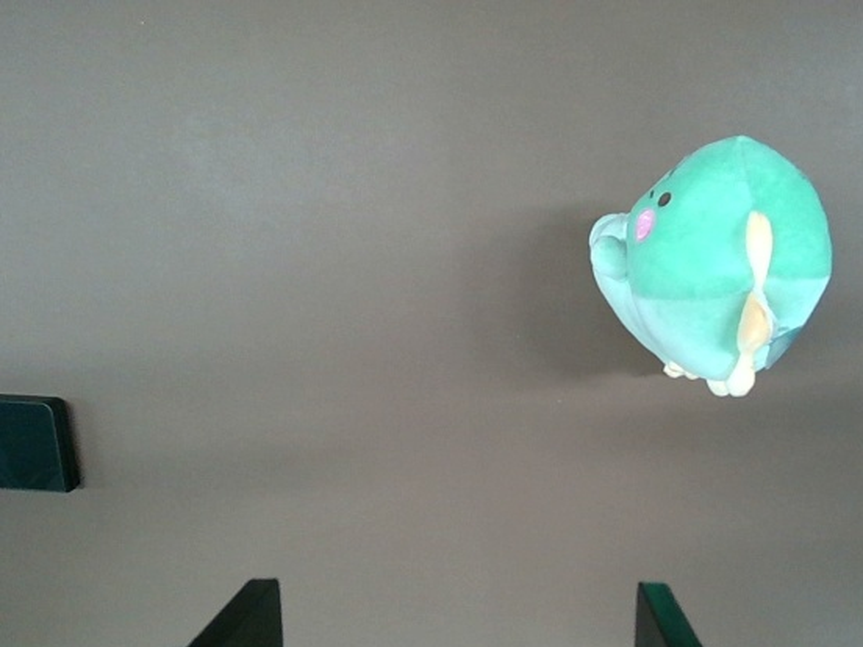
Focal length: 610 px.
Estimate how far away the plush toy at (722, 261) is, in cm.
31.5
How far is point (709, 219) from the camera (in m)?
0.29
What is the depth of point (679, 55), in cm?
42.6
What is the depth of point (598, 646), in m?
0.55
